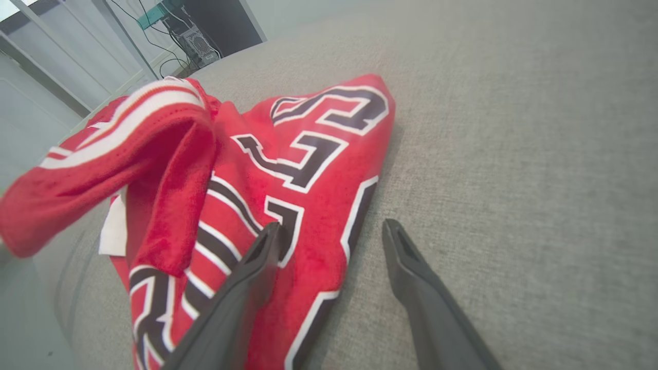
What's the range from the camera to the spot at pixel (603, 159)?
81 millimetres
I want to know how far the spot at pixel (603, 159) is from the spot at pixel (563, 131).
17 millimetres
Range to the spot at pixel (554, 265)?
73 millimetres
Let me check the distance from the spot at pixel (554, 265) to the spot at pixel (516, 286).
12 millimetres
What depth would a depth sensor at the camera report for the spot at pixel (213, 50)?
1362 millimetres
